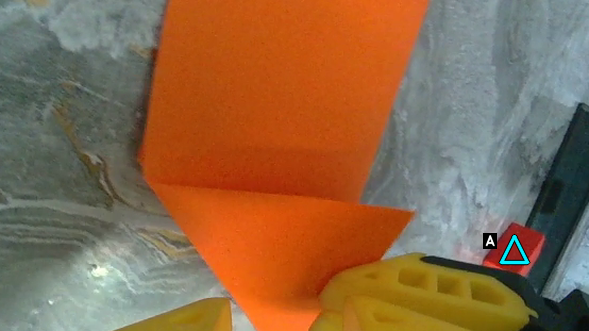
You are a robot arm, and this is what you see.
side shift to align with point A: Right by 8.2 in
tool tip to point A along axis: 9.4 in
